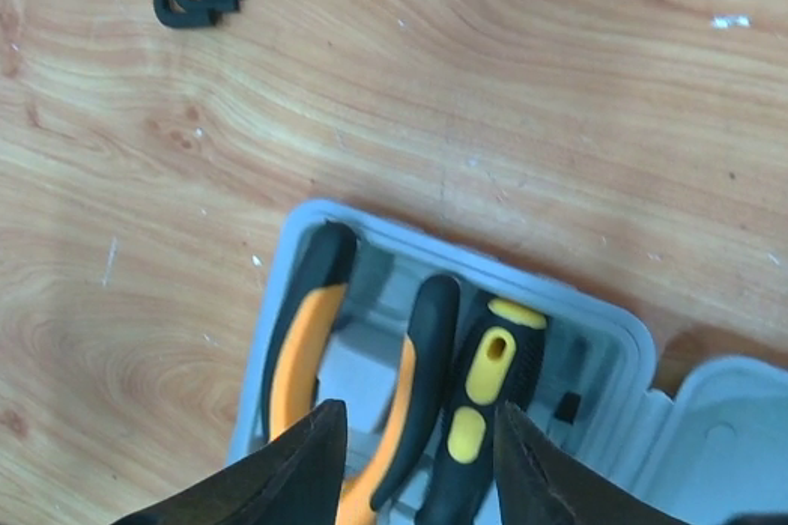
<question>To push the case near 754,438 off the nearer of the photo's left and right edges, which side of it do I poke, left or right?</question>
<answer>Left</answer>
<question>In a horizontally flipped copy of this photo, which side would the yellow-and-black screwdriver near 497,370 be on compared with the pliers near 313,300, right or left?</question>
<answer>Left</answer>
<question>Would a gripper moving from the pliers near 313,300 to the yellow-and-black screwdriver near 497,370 need to go rightward in the frame?</question>
<answer>Yes</answer>
